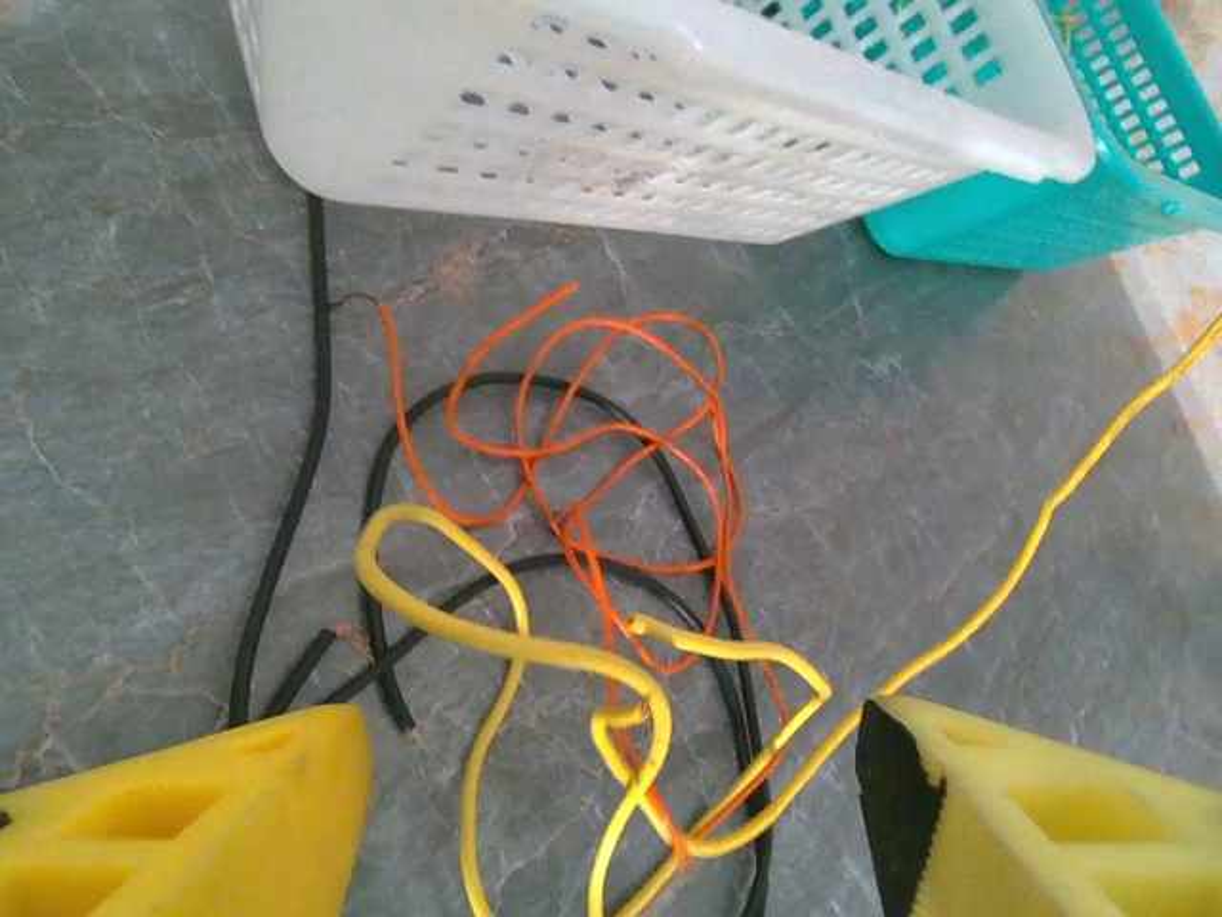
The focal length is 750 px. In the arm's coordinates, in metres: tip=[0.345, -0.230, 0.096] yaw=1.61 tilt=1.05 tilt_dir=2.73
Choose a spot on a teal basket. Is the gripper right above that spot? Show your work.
Teal basket: at (1152, 190)
Spot straight below the gripper: (375, 770)
Offset right in the image ≈ 0.217 m
Offset up in the image ≈ 0.193 m
Image right, in the arm's axes = (cos(yaw), sin(yaw)) = (cos(1.61), sin(1.61)) = (-0.039, 0.999)
Image up, in the arm's axes = (-sin(yaw), cos(yaw)) = (-0.999, -0.039)
Move = offset right × image right + offset up × image up = 0.217 × (-0.039, 0.999) + 0.193 × (-0.999, -0.039) = (-0.201, 0.209) m
New position = tip + move = (0.345, -0.230) + (-0.201, 0.209) = (0.144, -0.021) m
Length of the move = √((-0.201)² + 0.209²) = 0.290 m
Lined up (within 0.02 m)? 0.290 ≥ 0.02, so no
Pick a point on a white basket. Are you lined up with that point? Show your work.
White basket: at (659, 115)
Spot straight below the gripper: (375, 770)
Offset right in the image ≈ 0.015 m
Offset up in the image ≈ 0.124 m
Image right, in the arm's axes = (cos(yaw), sin(yaw)) = (cos(1.61), sin(1.61)) = (-0.039, 0.999)
Image up, in the arm's axes = (-sin(yaw), cos(yaw)) = (-0.999, -0.039)
Move = offset right × image right + offset up × image up = 0.015 × (-0.039, 0.999) + 0.124 × (-0.999, -0.039) = (-0.124, 0.010) m
New position = tip + move = (0.345, -0.230) + (-0.124, 0.010) = (0.221, -0.220) m
Length of the move = √((-0.124)² + 0.010²) = 0.124 m
Lined up (within 0.02 m)? 0.124 ≥ 0.02, so no
